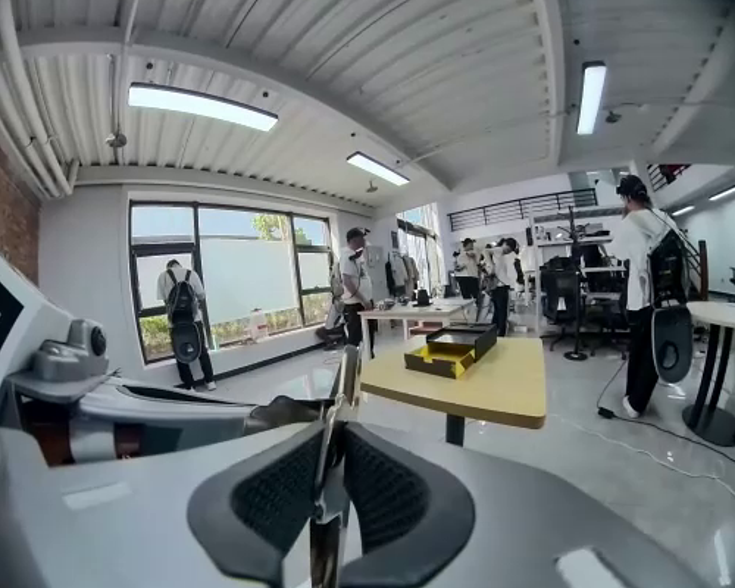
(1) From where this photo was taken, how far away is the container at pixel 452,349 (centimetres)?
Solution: 148.5
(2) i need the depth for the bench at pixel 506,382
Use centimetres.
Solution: 101.9
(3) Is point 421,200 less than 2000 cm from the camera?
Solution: yes
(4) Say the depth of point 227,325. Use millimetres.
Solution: 5552
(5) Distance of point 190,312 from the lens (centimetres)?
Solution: 383.8
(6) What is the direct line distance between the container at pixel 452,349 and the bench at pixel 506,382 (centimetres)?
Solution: 49.0
